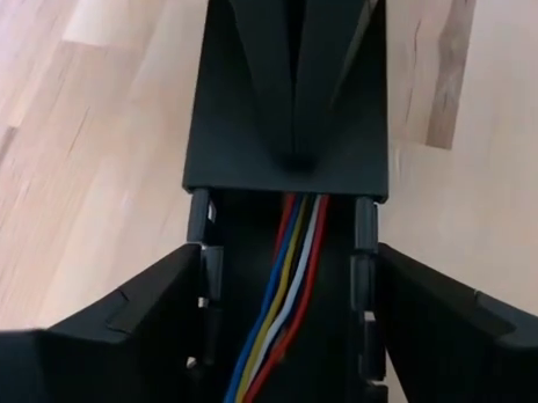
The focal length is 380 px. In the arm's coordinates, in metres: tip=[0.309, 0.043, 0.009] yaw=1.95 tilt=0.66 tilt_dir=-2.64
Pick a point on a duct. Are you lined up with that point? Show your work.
Duct: pixel (238, 154)
Going straight down, the gripper lands at: (289, 263)
Offset right in the picture ≈ -0.012 m
Offset up in the picture ≈ 0.025 m
Picture right, in the arm's axes = (cos(yaw), sin(yaw)) = (cos(1.95), sin(1.95)) = (-0.370, 0.929)
Picture up, in the arm's axes = (-sin(yaw), cos(yaw)) = (-0.929, -0.370)
Move = offset right * picture right + offset up * picture up = -0.012 * (-0.370, 0.929) + 0.025 * (-0.929, -0.370) = (-0.019, -0.020) m
Goal = tip + move = (0.309, 0.043) + (-0.019, -0.020) = (0.290, 0.023) m
Distance to move = sqrt((-0.019)^2 + (-0.020)^2) = 0.028 m
Lined up (within 0.02 m)? 0.028 >= 0.02, so no
